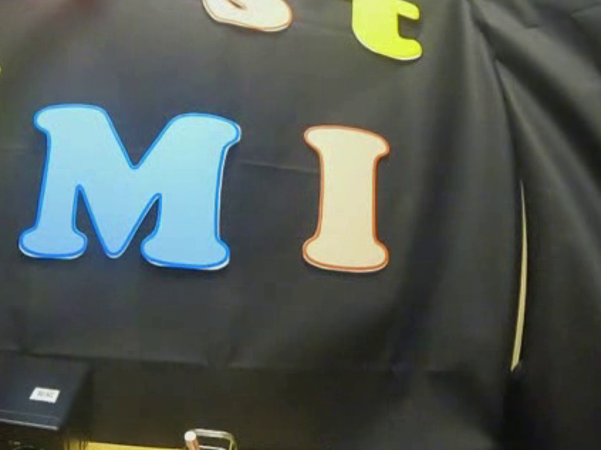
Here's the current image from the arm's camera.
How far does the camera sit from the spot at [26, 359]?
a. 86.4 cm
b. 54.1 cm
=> b
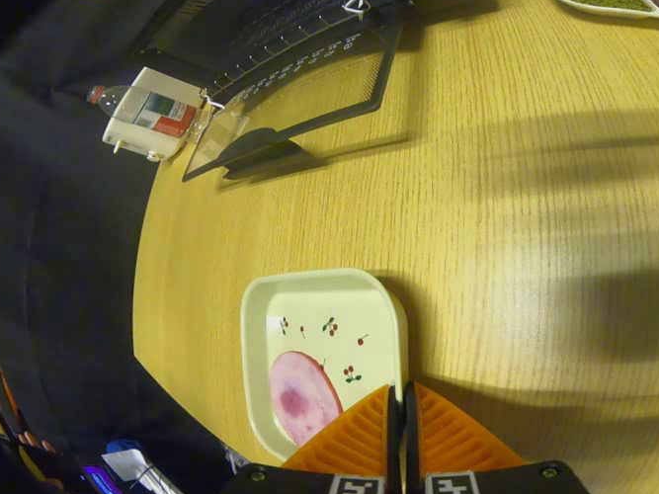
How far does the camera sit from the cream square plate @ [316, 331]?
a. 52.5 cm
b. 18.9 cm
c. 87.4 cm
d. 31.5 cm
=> b
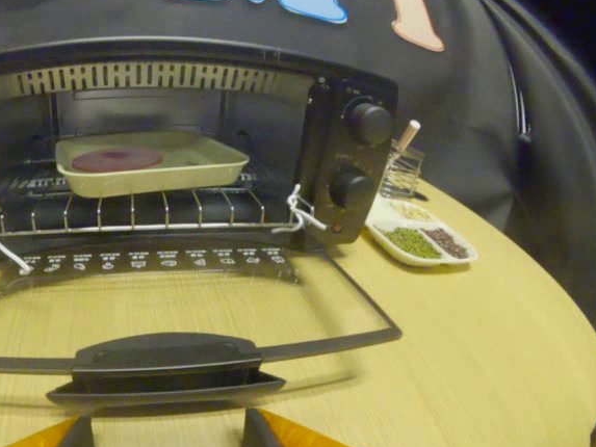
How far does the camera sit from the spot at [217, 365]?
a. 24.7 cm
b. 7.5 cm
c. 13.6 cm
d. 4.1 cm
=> c
